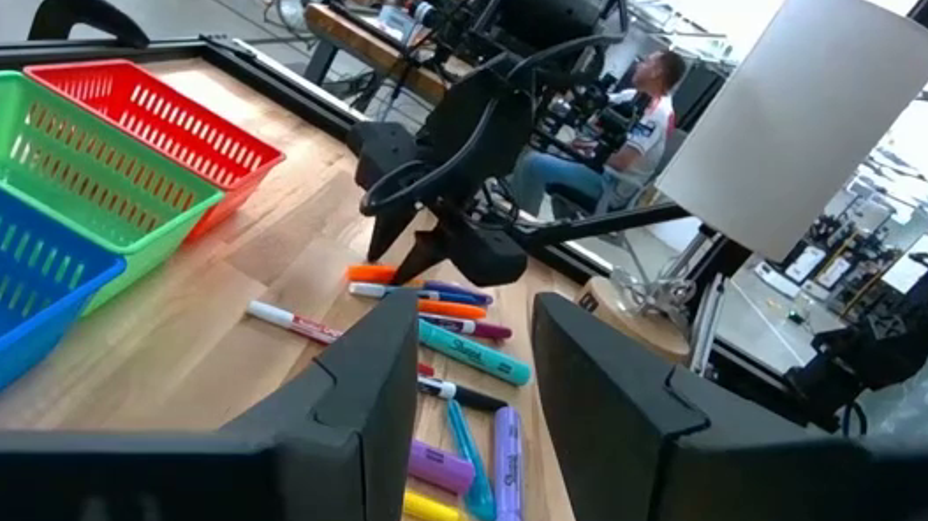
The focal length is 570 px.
**Question:** Suppose someone pokes the red basket at 106,85 so it slides left in the picture; does it go toward the centre or away from the centre of the frame?
**Answer:** Away from the centre.

**Question:** Would tapping the red basket at 106,85 from the left move it closer to the middle of the image?
**Answer:** Yes.

**Question:** Suppose the wrist-camera picture is spun 180 degrees. Of the blue marker at 478,497 or the teal marker at 448,342, which ends up closer to the image's bottom?
**Answer:** The teal marker.

